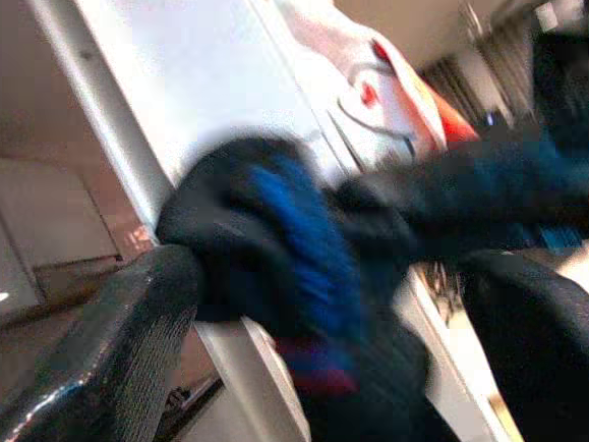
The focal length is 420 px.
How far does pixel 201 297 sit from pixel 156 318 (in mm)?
22

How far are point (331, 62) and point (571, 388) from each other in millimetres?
399

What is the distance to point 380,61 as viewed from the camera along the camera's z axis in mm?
418

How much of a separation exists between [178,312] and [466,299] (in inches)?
2.70

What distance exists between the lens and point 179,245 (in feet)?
0.317

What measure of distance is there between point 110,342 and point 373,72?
0.408m

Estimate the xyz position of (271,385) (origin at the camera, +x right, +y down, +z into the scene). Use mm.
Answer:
(-20, 146, 362)

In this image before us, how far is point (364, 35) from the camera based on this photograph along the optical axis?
414 millimetres

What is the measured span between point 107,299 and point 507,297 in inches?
2.98

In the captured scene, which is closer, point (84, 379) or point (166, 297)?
point (84, 379)

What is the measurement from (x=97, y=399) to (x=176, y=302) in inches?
1.10

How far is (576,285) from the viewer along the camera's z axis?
7.3 centimetres

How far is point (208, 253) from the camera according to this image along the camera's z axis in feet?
0.321

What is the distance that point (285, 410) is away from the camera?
362 mm

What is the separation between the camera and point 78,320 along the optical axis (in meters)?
0.068

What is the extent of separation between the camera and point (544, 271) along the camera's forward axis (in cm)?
7.9

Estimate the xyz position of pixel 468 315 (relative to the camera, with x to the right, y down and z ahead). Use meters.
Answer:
(0.044, 0.024, 0.101)

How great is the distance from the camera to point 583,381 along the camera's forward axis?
6.1 centimetres

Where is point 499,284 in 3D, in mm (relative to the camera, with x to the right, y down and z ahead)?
(42, 13, 83)
